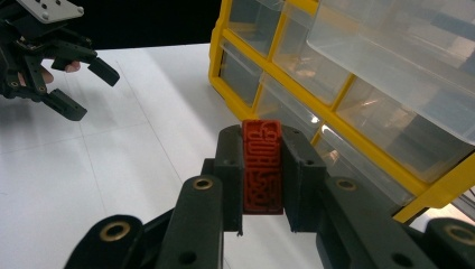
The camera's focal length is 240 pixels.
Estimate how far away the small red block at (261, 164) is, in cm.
10.6
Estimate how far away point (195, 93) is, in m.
0.464
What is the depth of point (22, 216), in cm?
24.6
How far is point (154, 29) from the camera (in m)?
1.119
